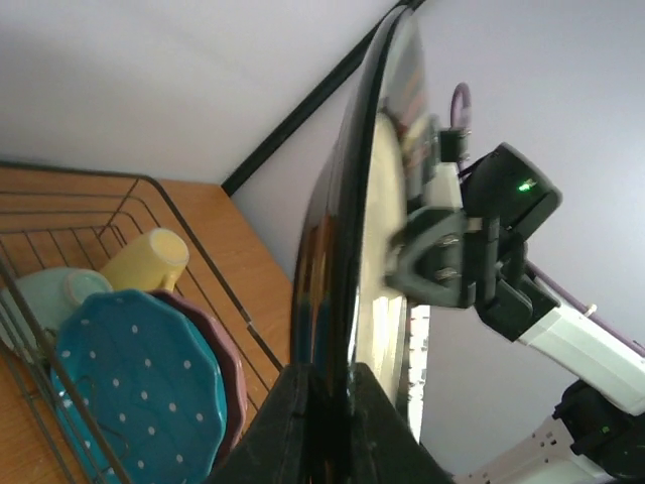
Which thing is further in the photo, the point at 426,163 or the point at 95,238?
the point at 95,238

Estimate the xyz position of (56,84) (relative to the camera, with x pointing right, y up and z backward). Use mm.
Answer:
(-331, 201, -492)

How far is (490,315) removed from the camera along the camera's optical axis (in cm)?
34.8

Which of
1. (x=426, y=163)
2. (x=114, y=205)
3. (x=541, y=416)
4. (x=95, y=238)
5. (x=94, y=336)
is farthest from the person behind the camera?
(x=541, y=416)

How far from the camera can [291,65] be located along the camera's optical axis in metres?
0.766

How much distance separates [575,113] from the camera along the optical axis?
28.08 inches

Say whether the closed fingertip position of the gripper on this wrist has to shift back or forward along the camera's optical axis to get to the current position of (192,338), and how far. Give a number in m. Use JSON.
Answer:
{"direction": "forward", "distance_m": 0.244}

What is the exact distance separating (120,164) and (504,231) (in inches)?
25.17

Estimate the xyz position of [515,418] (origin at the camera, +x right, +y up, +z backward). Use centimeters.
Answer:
(41.0, -36.8, -81.6)

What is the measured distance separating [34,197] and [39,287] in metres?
0.211

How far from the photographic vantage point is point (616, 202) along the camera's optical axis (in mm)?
699

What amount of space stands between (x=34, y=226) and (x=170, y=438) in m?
0.345

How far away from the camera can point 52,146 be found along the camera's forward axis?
56.9 cm

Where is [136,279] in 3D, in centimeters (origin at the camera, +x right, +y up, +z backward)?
(-22.1, -4.4, -47.4)

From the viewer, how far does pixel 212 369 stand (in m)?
0.335

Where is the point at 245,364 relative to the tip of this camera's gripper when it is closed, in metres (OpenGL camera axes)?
(-0.121, -0.162, -0.544)

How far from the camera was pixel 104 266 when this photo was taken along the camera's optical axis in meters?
0.502

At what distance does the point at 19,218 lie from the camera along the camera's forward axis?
19.61 inches

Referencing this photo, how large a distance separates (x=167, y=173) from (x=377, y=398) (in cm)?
83.0

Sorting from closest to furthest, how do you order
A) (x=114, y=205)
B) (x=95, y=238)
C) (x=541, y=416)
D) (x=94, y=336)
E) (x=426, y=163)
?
1. (x=426, y=163)
2. (x=94, y=336)
3. (x=95, y=238)
4. (x=114, y=205)
5. (x=541, y=416)

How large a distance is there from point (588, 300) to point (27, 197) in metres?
0.935

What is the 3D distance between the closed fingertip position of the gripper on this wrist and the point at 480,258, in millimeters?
211

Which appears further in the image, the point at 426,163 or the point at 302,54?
the point at 302,54

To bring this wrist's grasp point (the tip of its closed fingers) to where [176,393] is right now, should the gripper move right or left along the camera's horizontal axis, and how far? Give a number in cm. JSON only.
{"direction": "left", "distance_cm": 12.7}

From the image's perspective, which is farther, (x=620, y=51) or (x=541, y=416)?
(x=541, y=416)

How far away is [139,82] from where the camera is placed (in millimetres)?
569

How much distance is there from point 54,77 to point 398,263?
50.3 cm
